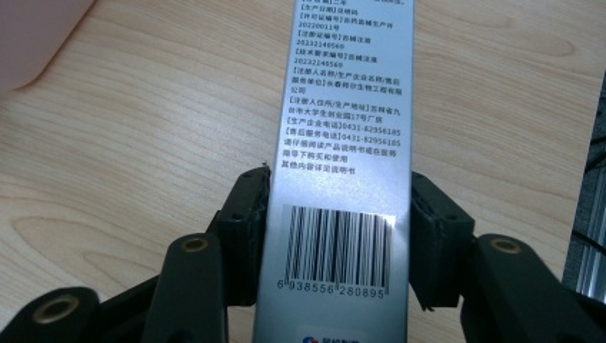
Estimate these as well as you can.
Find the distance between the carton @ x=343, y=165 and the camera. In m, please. 0.080 metres
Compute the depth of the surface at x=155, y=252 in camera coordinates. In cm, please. 15.2 centimetres
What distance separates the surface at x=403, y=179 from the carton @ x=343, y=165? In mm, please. 16 millimetres
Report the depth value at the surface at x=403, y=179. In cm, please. 8.0 centimetres
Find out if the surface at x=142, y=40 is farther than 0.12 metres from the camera yes
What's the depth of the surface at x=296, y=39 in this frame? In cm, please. 8.8 centimetres
